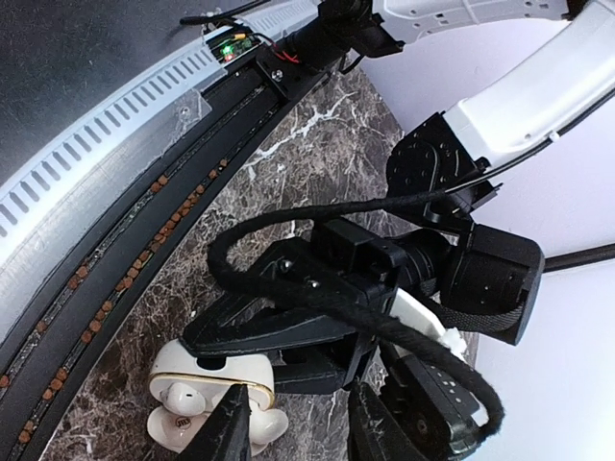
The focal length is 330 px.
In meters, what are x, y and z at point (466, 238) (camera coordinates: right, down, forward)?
(0.113, 0.005, 0.202)

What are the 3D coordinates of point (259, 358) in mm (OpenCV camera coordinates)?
(-16, 55, 134)

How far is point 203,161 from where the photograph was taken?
28.0cm

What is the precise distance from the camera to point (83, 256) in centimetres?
19.3

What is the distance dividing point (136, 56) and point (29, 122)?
0.115m

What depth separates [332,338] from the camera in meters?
0.145

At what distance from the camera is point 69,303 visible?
180 mm

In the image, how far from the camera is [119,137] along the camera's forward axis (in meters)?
0.224

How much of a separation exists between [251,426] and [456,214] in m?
0.197

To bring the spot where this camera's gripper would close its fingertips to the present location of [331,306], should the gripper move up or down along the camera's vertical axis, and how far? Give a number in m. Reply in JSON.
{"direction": "up", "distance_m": 0.019}

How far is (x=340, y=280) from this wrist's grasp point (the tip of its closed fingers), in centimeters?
6.7

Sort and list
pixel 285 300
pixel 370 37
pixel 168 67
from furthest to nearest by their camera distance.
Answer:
pixel 370 37
pixel 168 67
pixel 285 300

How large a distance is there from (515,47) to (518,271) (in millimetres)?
507

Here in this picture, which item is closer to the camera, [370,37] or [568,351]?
[370,37]

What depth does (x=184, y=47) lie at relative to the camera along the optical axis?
281 mm

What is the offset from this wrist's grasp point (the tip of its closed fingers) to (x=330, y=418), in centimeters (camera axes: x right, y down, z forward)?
(3.4, 15.2, 22.5)

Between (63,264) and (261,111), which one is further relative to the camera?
(261,111)

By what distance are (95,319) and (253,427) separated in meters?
0.145

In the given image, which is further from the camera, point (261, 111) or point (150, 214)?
point (261, 111)

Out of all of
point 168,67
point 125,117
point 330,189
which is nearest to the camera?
point 125,117

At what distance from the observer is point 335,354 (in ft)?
0.553

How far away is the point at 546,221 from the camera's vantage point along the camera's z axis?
0.657 m

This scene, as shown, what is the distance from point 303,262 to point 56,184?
17.7 centimetres

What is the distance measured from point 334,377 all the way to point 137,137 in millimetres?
224

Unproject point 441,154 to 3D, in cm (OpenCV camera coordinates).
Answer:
(10.1, -5.4, 21.4)

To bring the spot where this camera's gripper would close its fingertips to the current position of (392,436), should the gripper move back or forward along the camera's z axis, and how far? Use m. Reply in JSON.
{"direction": "back", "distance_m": 0.031}

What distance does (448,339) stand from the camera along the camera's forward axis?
14.1 cm
